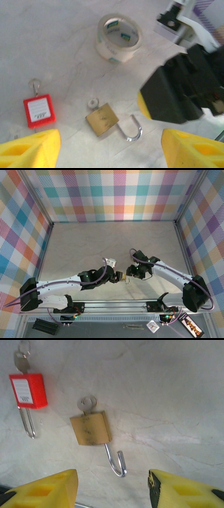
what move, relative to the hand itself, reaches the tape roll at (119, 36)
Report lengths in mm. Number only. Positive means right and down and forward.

23, -29, 293

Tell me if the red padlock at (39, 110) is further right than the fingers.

No.

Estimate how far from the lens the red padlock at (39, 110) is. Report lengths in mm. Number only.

209

